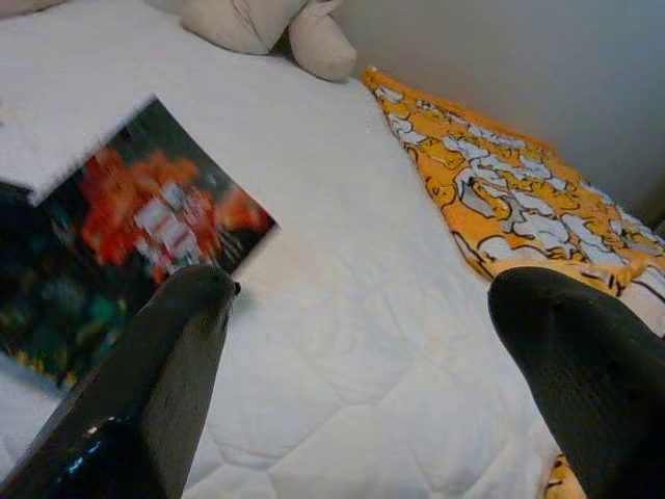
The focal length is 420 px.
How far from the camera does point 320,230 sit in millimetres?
590

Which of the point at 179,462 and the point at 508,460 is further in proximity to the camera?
the point at 508,460

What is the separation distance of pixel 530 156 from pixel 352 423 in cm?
119.2

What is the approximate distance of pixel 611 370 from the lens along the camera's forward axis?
66mm

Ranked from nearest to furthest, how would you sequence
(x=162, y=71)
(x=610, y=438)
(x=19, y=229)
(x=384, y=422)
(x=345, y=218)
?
(x=610, y=438), (x=19, y=229), (x=384, y=422), (x=345, y=218), (x=162, y=71)

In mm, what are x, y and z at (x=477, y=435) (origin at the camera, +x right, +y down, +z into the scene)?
(147, 189, 425)

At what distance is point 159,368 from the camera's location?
0.06 meters

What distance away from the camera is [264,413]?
1.180 feet

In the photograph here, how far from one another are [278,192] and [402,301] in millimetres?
245

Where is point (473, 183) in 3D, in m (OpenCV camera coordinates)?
(0.295, -0.132, 0.876)

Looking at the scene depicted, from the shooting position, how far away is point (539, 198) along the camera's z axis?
3.365 feet

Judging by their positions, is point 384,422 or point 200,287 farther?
point 384,422

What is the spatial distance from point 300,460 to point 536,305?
1.039ft

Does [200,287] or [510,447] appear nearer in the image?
[200,287]

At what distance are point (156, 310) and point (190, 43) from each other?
1094 mm

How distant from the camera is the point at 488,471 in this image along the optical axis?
0.41 meters

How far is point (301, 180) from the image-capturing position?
2.249ft

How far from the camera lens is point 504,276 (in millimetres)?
96

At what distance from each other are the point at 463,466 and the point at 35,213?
41.5 centimetres

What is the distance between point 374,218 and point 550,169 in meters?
0.85

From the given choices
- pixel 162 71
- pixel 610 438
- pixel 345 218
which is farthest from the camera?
pixel 162 71

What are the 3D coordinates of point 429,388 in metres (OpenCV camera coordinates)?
(0.102, 0.147, 0.440)

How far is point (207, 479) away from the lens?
320 millimetres
